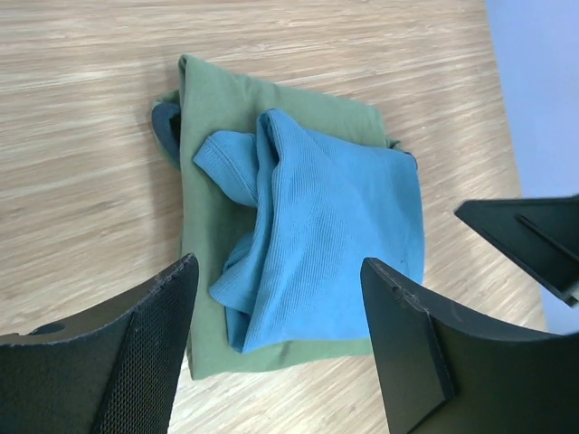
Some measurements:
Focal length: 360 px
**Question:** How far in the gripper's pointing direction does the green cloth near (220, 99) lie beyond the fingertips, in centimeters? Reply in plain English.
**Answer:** Along the tool axis, the green cloth near (220, 99) sits beyond the tool tip by 13.9 centimeters.

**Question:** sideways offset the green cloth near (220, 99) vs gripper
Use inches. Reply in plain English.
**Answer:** The left-right offset of the green cloth near (220, 99) with respect to the end effector is 1.7 inches left.

